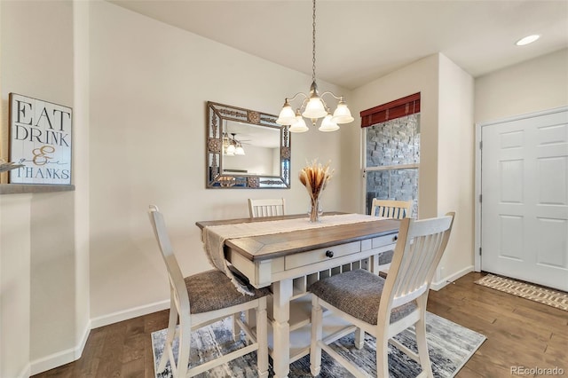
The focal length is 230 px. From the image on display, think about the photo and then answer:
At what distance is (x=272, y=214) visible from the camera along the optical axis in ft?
7.83

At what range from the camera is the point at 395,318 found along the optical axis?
115 centimetres

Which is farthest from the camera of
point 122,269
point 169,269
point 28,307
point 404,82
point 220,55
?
point 404,82

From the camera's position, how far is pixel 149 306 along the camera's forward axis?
82.2 inches

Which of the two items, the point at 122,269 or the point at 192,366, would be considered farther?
the point at 122,269

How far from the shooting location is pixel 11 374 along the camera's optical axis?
121cm

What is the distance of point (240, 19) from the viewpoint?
6.94 ft

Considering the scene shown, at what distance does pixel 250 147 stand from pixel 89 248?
5.65 ft

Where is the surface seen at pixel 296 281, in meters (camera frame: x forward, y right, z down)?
(1.60, 0.09, 0.64)

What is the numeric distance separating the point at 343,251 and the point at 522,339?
1.71 m

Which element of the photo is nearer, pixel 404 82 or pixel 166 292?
pixel 166 292

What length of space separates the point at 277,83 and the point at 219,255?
7.64ft

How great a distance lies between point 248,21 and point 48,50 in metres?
1.51

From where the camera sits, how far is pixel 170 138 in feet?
7.18

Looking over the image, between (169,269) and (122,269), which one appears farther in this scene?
(122,269)

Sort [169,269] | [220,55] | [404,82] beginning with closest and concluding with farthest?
[169,269] → [220,55] → [404,82]

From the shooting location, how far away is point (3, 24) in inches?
50.3

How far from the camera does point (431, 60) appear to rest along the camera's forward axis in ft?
8.61

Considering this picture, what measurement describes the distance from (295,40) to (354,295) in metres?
2.44

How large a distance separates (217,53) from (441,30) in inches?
88.0

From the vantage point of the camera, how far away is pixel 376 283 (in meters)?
1.37

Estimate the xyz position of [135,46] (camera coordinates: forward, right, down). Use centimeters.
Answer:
(203, -131, -125)

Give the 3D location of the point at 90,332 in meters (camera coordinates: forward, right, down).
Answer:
(1.82, -1.52, 1.13)
